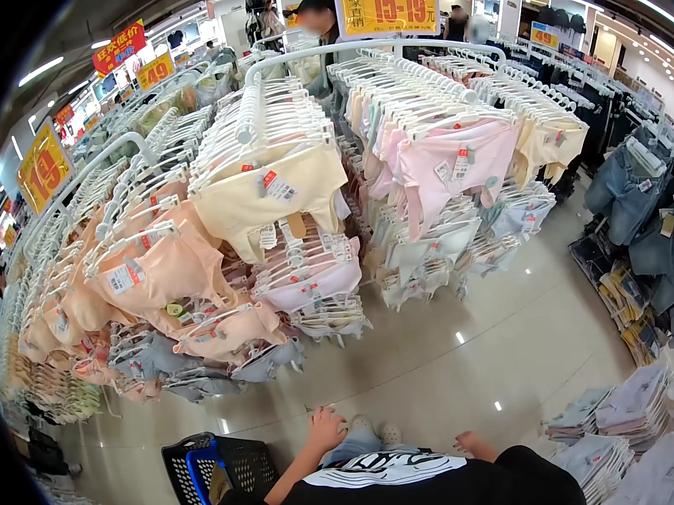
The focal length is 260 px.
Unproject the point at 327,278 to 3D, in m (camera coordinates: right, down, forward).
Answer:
(-0.026, 0.070, 0.695)

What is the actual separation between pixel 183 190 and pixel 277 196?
8.01 inches

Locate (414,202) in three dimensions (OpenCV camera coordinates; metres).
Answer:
(0.156, -0.105, 0.515)

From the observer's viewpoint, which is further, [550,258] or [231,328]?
[550,258]

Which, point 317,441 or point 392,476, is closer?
point 392,476

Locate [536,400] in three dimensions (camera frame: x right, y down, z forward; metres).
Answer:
(1.120, 0.845, 0.980)

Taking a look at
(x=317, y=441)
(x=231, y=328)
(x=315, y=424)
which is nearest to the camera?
(x=317, y=441)

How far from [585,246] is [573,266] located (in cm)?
21.4

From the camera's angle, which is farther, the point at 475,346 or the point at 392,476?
the point at 475,346

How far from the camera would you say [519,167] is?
0.616m

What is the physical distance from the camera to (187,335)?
62.1cm

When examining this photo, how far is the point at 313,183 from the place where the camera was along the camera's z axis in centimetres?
48.6

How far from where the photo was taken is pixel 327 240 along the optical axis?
27.04 inches

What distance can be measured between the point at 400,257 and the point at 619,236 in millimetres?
1512

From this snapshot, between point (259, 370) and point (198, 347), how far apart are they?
1.123ft

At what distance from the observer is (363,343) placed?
1.376 meters

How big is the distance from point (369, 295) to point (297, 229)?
3.900ft

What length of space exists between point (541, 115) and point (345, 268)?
66.9 cm

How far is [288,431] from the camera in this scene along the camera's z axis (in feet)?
3.722

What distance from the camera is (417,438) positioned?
101.2 centimetres

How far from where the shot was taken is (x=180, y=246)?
0.385m

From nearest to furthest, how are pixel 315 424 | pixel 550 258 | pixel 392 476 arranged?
pixel 392 476, pixel 315 424, pixel 550 258

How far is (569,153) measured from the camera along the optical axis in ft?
1.738
